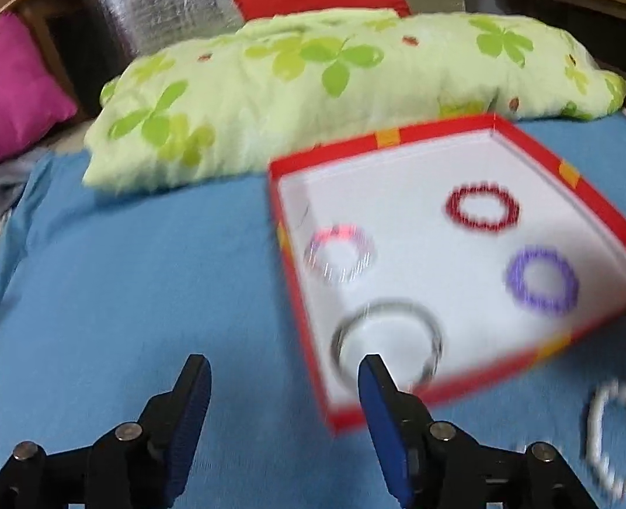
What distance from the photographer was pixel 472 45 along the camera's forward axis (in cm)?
34.3

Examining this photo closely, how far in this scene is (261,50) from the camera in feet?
1.197

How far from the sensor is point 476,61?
342 mm

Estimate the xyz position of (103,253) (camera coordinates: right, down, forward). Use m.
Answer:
(-0.226, -0.003, 0.342)

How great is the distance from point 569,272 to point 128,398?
0.322 metres

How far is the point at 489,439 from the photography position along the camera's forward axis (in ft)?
0.502

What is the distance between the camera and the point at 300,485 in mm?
155

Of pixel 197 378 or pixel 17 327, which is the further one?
pixel 17 327

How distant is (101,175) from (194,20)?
68.1 centimetres

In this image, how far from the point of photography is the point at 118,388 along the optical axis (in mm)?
214

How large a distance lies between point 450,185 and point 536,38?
0.309m

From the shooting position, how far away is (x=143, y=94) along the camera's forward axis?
0.375m

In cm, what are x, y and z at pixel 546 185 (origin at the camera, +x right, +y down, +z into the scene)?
(22.4, -6.8, 28.6)

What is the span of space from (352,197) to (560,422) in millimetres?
243

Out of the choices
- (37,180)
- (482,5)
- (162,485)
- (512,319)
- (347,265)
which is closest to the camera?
(162,485)

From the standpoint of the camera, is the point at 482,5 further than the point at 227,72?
Yes

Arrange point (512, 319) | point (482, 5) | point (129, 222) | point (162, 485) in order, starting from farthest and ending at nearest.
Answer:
point (482, 5)
point (129, 222)
point (512, 319)
point (162, 485)

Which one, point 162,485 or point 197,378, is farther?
point 197,378

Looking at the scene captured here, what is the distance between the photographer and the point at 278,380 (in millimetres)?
204

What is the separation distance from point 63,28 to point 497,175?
3.256ft

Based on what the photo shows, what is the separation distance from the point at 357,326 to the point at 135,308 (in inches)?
7.23

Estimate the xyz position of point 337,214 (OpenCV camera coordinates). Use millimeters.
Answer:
(21, -34, 303)

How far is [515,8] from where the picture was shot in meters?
0.771
